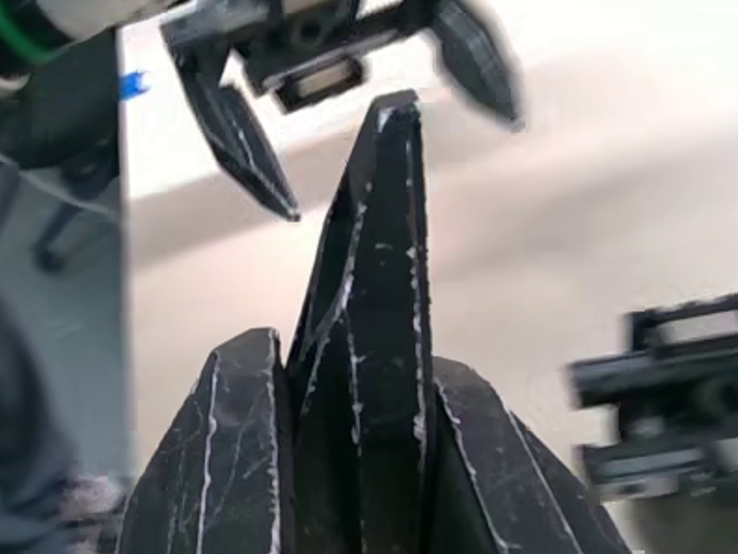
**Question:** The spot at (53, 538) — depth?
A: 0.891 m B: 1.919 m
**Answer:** A

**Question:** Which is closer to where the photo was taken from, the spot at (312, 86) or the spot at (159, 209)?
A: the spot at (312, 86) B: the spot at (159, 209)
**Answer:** A

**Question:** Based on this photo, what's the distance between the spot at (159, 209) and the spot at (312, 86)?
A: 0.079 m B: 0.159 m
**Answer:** B

